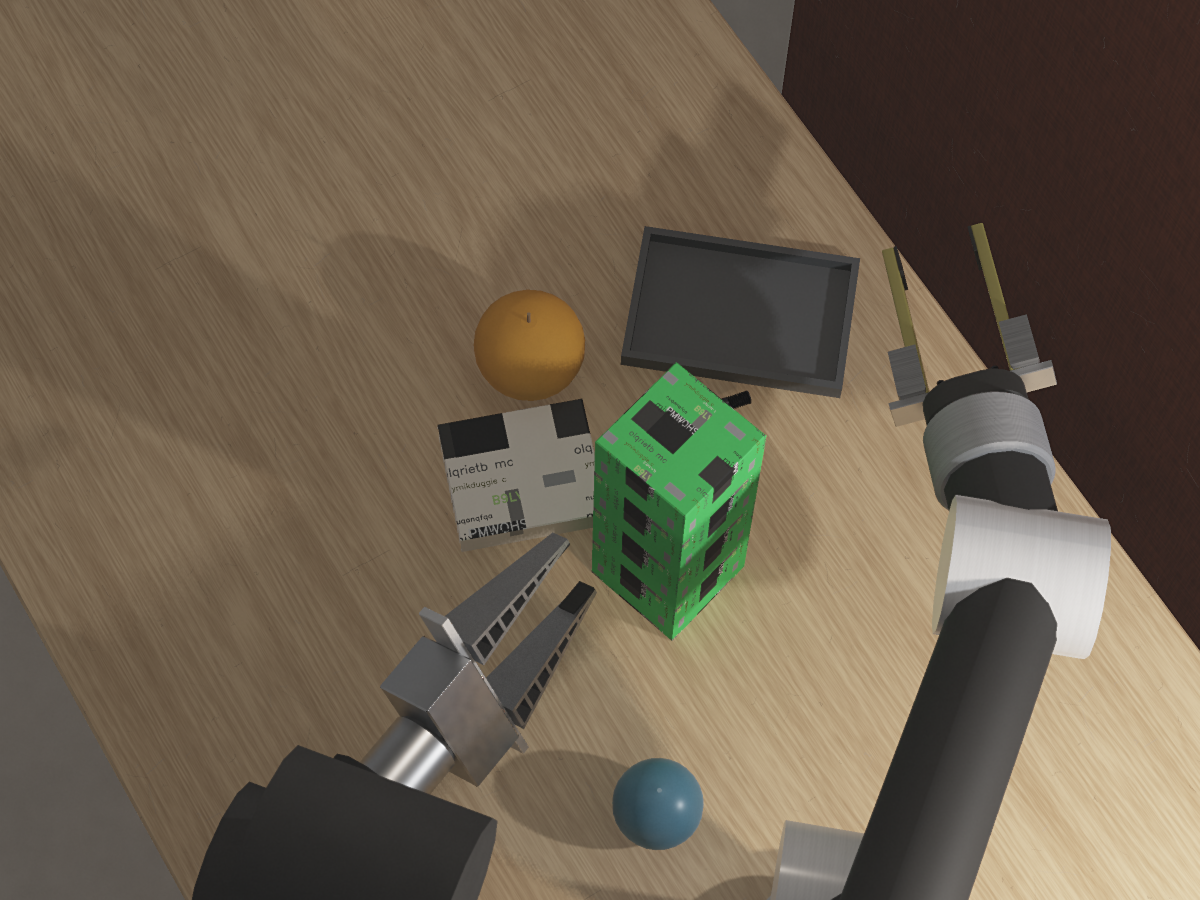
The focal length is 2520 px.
Please compute the straight-line distance between the tray at (741, 311) and the box at (674, 500). Tell me briefly. Roughly 0.31 m.
How far off is the tray at (741, 311) from whoever took this picture? Answer in a sentence. Its depth is about 1.74 m.
What's the distance from my viewpoint to the surface at (87, 621)? Answer in a sentence. I'd estimate 1.64 m.
Straight-line distance, the ball at (657, 804) to the surface at (518, 531)? Tell me briefly. roughly 0.22 m
What's the camera depth reading for the ball at (657, 804)? Tell me briefly. Maybe 1.54 m.
